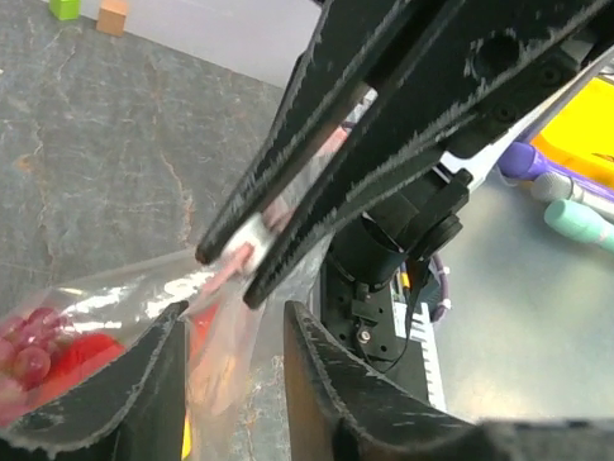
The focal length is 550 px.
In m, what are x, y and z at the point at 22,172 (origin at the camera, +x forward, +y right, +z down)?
(0.441, -0.242, -0.049)

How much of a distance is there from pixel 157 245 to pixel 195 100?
218 millimetres

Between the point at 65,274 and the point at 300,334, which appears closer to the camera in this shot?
the point at 300,334

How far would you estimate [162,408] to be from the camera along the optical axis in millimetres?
90

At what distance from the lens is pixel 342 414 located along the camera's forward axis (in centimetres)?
7.4

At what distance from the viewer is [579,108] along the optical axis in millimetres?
1005

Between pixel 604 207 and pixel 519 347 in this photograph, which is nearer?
pixel 519 347

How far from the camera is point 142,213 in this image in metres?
0.472

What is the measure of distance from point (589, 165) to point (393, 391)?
82.9 centimetres

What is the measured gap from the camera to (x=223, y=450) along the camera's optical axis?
362mm

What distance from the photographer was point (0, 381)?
0.322 m

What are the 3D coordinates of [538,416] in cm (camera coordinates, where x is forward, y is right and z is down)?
(52.8, 21.3, 17.2)

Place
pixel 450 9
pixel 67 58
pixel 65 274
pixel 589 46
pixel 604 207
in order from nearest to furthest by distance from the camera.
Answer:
pixel 450 9 < pixel 589 46 < pixel 65 274 < pixel 67 58 < pixel 604 207

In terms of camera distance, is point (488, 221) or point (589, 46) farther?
point (488, 221)

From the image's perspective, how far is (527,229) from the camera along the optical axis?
2.381ft

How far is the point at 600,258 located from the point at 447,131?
2.375 ft

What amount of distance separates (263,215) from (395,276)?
1.430 feet

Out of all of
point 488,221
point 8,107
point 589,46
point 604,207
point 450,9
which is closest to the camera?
point 450,9

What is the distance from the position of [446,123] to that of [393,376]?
390 millimetres

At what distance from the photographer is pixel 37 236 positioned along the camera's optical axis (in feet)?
1.348

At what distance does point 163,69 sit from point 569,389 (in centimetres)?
54.7

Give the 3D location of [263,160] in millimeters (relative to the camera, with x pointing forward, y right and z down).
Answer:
(127, -10, -16)

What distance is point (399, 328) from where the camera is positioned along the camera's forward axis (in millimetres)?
517
